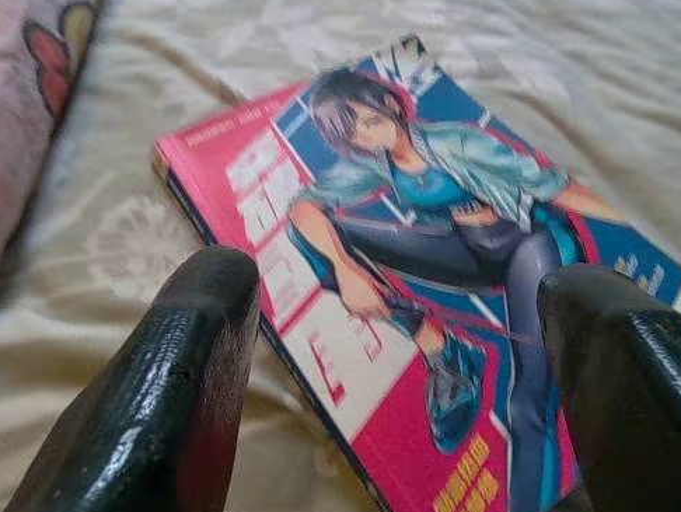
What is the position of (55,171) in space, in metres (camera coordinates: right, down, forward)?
(-0.123, -0.036, 0.245)

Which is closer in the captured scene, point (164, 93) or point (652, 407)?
point (652, 407)

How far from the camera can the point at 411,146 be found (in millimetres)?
249

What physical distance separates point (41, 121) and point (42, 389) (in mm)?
117

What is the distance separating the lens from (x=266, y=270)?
0.696 feet

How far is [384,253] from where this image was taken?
21.7 centimetres

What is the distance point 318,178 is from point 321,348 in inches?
3.01

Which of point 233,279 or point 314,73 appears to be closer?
point 233,279

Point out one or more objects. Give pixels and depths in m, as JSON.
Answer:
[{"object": "glossy-covered comic book", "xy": [440, 324], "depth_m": 0.201}]

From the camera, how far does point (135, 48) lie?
0.963 ft

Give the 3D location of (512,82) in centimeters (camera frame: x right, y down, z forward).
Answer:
(9.3, -9.4, 30.2)

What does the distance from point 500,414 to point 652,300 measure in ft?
0.387

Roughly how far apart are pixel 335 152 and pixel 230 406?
0.178 m

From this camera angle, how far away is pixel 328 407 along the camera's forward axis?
7.25 inches

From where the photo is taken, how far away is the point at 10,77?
23.1 centimetres

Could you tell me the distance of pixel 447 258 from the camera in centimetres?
21.6

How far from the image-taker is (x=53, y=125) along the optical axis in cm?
25.5
